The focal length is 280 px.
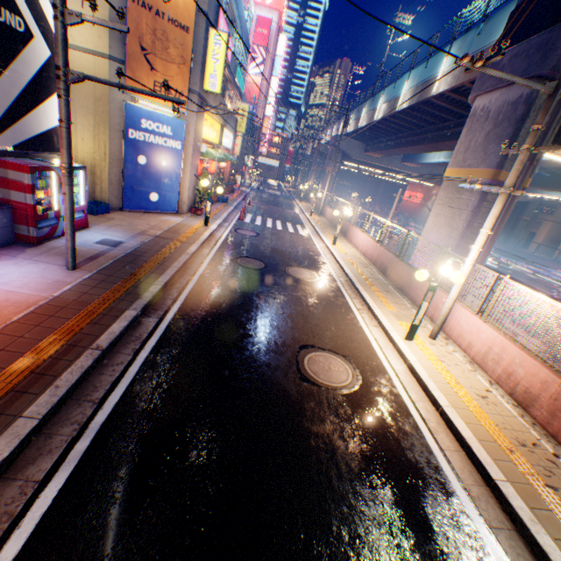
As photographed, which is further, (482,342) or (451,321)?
(451,321)

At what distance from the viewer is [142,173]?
1270 centimetres

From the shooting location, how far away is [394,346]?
24.3 ft

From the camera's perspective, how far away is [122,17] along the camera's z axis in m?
5.17

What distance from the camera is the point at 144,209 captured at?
527 inches

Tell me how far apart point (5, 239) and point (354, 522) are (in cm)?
965

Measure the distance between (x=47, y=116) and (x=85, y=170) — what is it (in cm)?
158

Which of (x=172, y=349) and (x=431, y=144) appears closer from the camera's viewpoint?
(x=172, y=349)

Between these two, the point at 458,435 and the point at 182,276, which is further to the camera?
the point at 182,276

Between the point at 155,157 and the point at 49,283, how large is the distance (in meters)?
8.78

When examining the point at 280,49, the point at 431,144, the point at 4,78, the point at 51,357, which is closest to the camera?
the point at 51,357

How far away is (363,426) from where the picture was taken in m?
4.75

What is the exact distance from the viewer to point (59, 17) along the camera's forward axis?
5078 millimetres

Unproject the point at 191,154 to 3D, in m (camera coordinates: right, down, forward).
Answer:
(-4.49, -6.35, 14.16)

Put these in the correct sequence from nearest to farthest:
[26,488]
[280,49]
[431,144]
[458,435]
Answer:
[26,488] < [458,435] < [431,144] < [280,49]

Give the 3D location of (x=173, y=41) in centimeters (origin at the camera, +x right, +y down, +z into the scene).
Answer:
(-437, -981, 1152)

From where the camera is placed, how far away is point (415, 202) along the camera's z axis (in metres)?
47.0

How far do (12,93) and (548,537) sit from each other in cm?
1301

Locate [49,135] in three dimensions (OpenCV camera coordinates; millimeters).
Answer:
(-6755, -4243, 8203)

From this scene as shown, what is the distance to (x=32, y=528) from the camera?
8.77 feet

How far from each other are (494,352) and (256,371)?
5706 mm

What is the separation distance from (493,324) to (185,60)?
49.2ft

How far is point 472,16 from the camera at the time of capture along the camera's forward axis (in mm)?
13891
